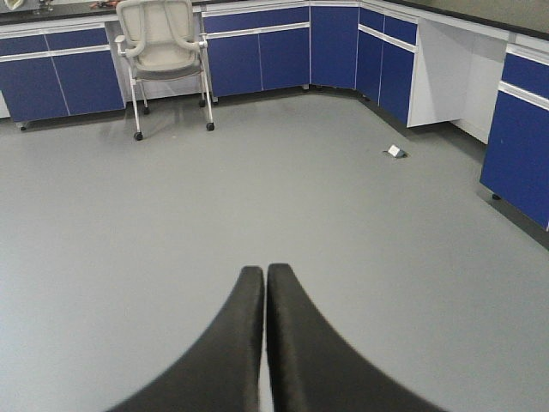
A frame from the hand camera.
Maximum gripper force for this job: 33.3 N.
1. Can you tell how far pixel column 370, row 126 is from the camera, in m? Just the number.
2.62
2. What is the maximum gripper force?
The maximum gripper force is 33.3 N.
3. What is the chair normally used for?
Sitting on.
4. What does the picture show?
A room with a smooth grey floor, blue and white cabinets under dark countertops, a light-coloured chair, and dark gripper fingers at the bottom edge.
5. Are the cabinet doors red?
No, they're blue.
